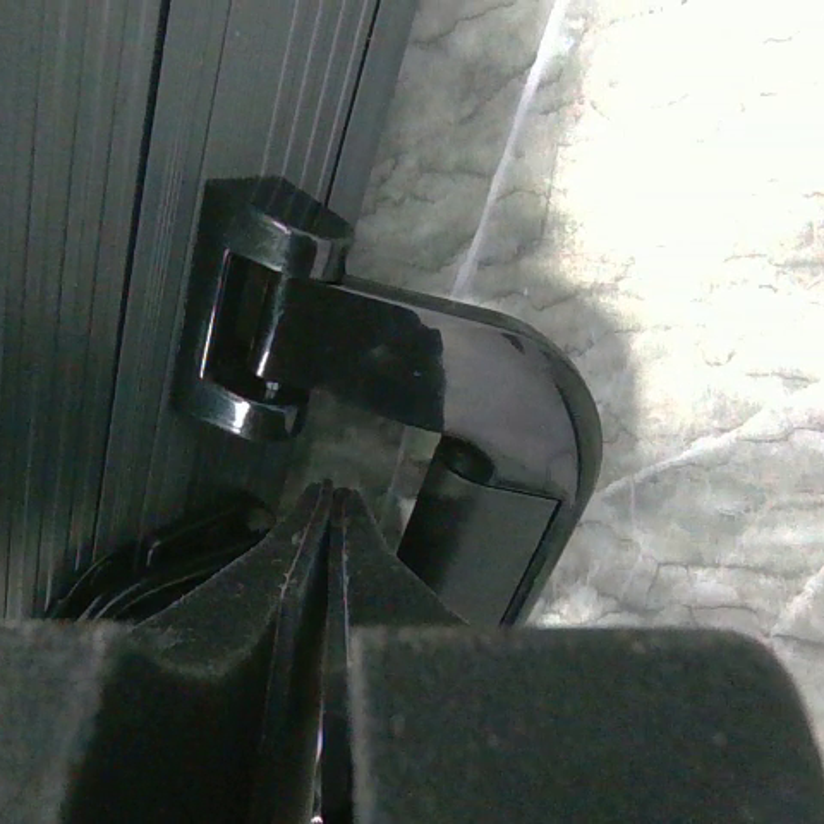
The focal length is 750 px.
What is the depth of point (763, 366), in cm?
11.3
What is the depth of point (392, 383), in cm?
11.2
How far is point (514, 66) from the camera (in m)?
0.124
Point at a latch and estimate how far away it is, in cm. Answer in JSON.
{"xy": [299, 330], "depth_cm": 10.8}
